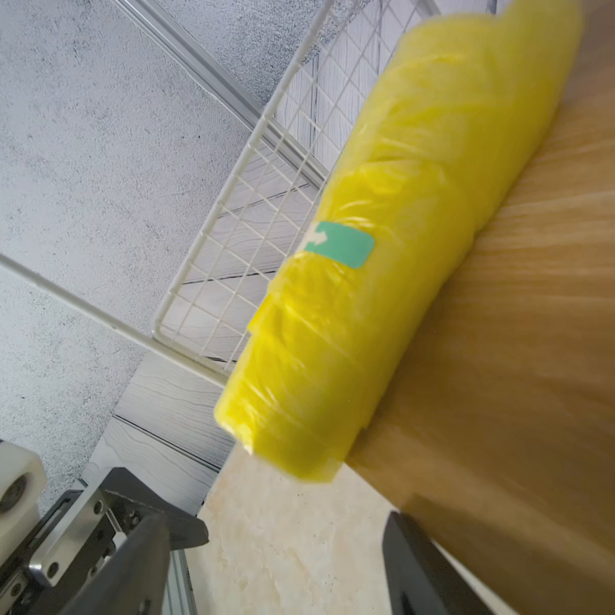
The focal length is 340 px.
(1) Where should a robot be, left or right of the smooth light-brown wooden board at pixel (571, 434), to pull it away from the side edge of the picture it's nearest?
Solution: left
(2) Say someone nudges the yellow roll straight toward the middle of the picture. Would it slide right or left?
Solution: left
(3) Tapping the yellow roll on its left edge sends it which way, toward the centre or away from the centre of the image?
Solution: away from the centre
